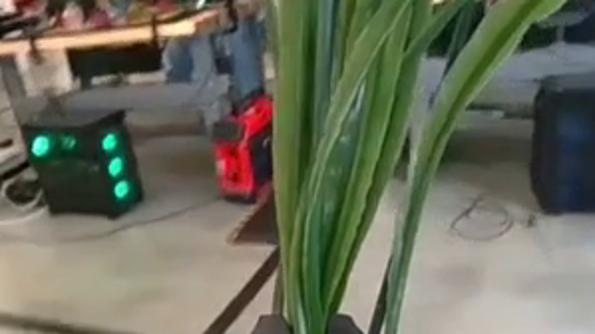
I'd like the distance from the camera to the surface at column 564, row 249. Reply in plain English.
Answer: Relative to the camera, the surface at column 564, row 249 sits at a depth of 2.25 m.
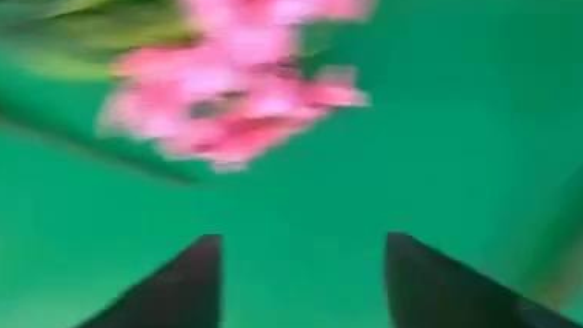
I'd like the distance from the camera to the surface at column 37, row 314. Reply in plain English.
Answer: Relative to the camera, the surface at column 37, row 314 sits at a depth of 0.30 m.
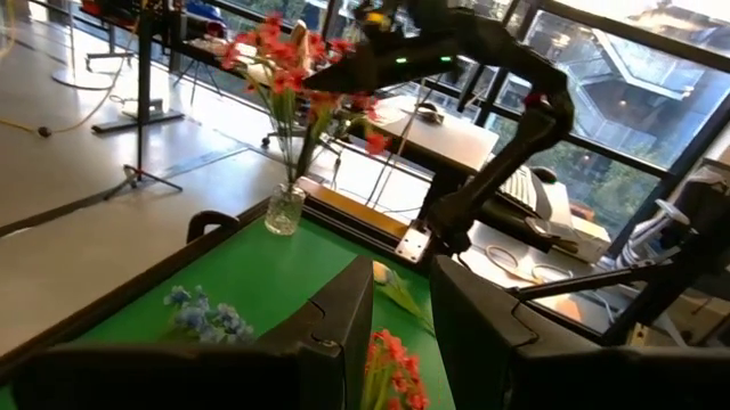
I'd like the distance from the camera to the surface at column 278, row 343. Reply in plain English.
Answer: Relative to the camera, the surface at column 278, row 343 sits at a depth of 0.06 m.
